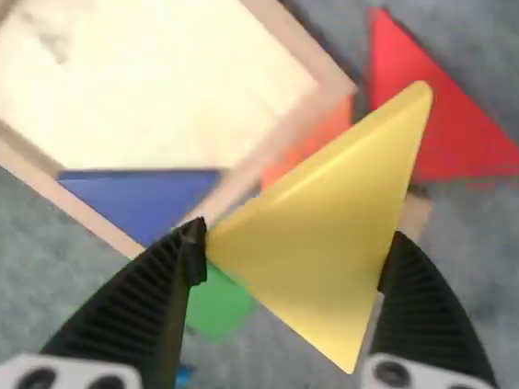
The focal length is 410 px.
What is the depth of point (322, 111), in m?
0.162
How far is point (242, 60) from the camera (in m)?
0.162
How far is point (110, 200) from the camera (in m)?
0.174
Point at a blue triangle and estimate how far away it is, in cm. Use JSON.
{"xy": [138, 200], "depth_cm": 17.4}
